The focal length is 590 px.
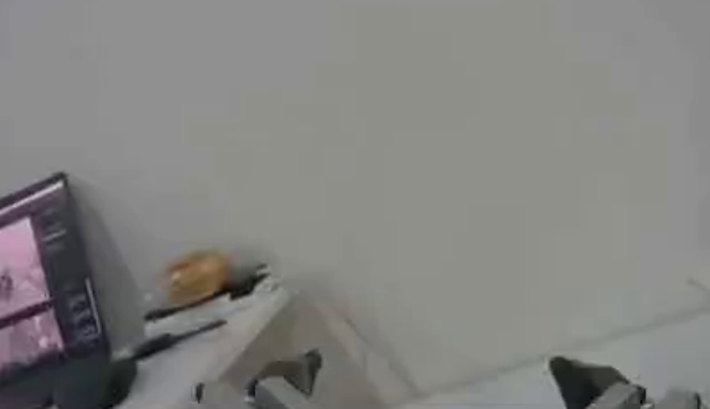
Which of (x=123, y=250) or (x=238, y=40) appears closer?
(x=238, y=40)

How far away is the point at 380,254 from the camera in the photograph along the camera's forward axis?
2.464 feet

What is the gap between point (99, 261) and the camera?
0.864 metres

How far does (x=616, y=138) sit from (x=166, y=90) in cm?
55.9

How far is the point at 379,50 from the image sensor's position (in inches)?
27.41

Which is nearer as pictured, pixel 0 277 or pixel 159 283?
pixel 159 283

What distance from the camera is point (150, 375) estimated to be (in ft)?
2.056

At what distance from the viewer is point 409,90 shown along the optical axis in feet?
2.283

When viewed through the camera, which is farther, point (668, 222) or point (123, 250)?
point (123, 250)

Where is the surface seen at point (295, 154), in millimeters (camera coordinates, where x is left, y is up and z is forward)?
(73, 62, 754)

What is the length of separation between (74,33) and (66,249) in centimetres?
28.8

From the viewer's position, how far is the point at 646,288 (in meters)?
0.666

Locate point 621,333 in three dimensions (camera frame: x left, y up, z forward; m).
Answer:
(-0.325, -0.156, 0.684)

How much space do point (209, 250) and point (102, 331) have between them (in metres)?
0.176

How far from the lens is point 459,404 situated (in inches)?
28.19

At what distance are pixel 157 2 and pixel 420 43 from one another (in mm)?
337

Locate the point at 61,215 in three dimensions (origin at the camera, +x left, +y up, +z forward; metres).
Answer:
(0.400, -0.015, 0.845)

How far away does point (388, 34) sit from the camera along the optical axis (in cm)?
68.9

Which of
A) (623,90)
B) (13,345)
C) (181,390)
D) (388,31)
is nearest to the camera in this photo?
(181,390)

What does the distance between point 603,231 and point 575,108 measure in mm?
148

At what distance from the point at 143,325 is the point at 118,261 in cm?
9.7

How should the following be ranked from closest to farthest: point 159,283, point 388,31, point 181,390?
point 181,390, point 388,31, point 159,283

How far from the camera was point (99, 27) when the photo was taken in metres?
0.794
